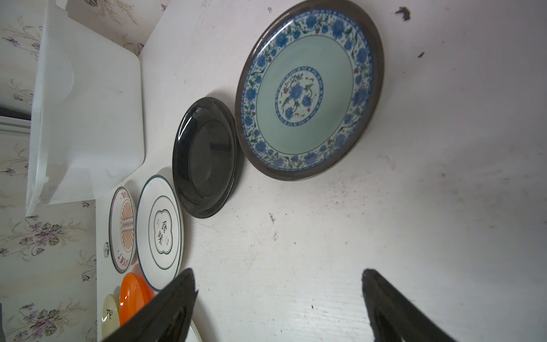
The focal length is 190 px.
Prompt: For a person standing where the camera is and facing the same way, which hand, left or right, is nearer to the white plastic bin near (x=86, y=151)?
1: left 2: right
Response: 1

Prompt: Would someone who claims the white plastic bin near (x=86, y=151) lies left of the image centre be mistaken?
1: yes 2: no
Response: 2

